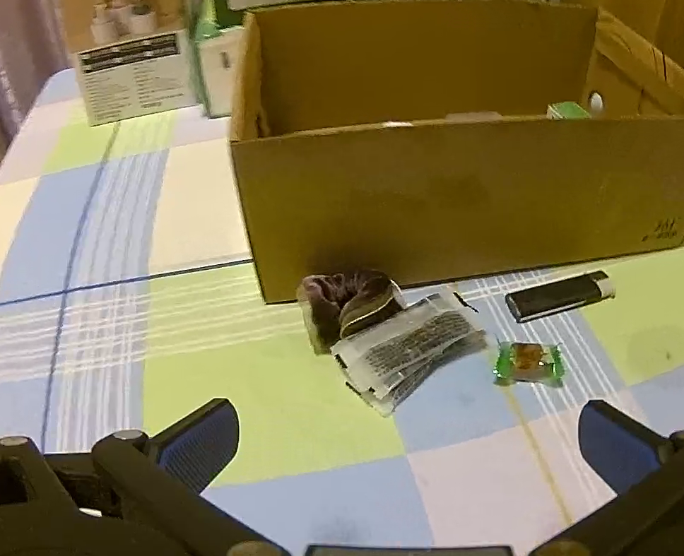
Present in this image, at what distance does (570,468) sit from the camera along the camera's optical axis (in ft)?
0.852

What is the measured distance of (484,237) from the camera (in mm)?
332

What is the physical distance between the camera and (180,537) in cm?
6.6

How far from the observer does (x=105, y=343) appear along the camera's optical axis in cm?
33.9

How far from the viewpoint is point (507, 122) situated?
267 millimetres

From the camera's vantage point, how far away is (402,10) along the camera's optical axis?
1.359 ft

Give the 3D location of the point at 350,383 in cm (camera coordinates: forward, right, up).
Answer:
(30.9, 0.5, -6.3)

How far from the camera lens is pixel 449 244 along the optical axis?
0.332m

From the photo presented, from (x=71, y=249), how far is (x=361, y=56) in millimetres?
303

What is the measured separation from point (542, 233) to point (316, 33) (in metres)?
0.256

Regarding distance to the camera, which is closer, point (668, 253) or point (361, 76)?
point (668, 253)

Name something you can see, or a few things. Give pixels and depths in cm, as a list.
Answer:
- dark crumpled pouch (347, 299): 32.0 cm
- pastel checked tablecloth (92, 365): 32.6 cm
- green-wrapped candy (528, 363): 29.5 cm
- open brown cardboard box (474, 188): 29.9 cm

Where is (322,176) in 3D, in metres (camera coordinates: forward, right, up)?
(0.281, -0.011, 0.054)

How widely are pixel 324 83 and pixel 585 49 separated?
260mm

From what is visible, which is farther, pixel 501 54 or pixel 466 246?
pixel 501 54

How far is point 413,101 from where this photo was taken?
0.485 meters

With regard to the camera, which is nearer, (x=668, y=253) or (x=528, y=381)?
(x=528, y=381)

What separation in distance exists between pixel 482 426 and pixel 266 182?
0.181 m
